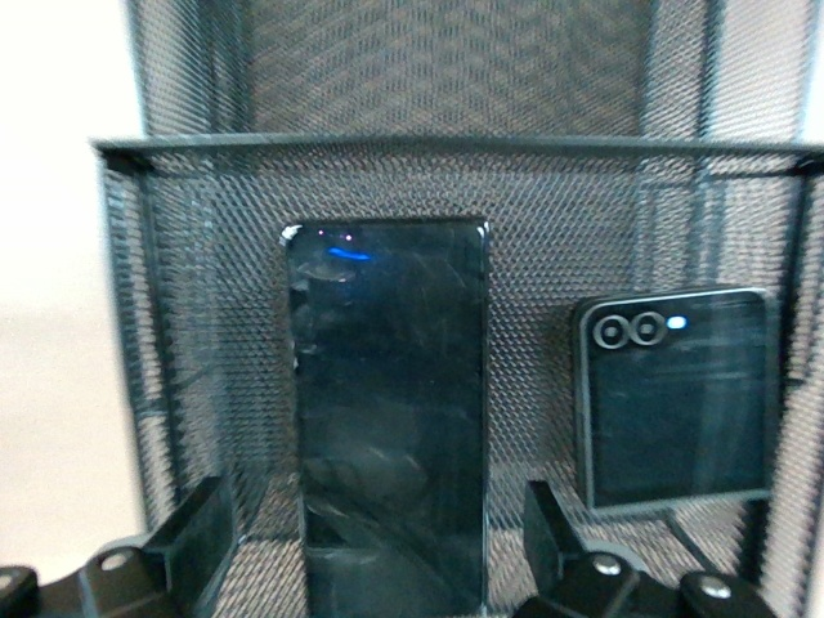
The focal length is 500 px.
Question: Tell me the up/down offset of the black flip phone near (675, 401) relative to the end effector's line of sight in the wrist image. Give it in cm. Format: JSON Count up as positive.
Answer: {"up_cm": 2.4}

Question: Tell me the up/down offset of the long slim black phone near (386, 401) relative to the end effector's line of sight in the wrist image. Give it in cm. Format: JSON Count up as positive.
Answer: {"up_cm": 2.6}

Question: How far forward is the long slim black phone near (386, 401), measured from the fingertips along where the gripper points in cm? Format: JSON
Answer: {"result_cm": 1.7}

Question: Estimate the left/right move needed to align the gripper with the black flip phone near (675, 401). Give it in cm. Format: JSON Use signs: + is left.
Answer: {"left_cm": -10.7}

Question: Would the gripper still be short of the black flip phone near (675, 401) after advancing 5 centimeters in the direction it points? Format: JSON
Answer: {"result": false}

